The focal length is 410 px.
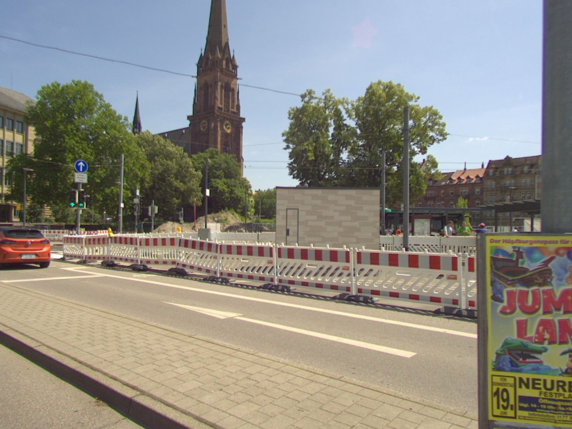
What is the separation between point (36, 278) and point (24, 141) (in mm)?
67858

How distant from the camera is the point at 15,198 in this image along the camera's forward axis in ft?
181

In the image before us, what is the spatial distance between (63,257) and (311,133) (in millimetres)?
43046

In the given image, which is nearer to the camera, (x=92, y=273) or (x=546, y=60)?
(x=546, y=60)

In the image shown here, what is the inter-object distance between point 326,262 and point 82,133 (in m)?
51.9

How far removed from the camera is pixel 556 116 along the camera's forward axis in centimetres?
208

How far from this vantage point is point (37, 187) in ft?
165

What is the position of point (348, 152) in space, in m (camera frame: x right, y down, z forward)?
(8.78, -8.51, 59.00)

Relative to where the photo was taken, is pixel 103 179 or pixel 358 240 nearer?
pixel 358 240

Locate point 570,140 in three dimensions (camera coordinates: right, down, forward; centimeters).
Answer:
(130, -33, 197)

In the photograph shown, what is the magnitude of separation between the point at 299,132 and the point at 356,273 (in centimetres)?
4641

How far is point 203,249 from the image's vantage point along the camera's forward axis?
12061 mm

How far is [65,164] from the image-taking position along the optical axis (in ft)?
175

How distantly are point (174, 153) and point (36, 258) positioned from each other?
174ft

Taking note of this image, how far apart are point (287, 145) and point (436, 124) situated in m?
20.0

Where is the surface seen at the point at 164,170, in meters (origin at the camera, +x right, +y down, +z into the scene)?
(-18.86, -6.62, 62.60)

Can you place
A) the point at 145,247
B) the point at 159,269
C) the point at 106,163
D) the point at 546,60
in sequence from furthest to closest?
the point at 106,163 → the point at 159,269 → the point at 145,247 → the point at 546,60

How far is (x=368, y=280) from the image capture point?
13473 mm

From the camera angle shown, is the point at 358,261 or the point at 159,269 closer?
the point at 358,261

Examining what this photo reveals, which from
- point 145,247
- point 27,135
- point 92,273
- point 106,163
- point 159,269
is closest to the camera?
point 92,273

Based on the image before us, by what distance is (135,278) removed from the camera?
1193cm

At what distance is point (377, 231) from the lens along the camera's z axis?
14644 mm

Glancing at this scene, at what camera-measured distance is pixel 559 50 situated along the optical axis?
2.03 metres
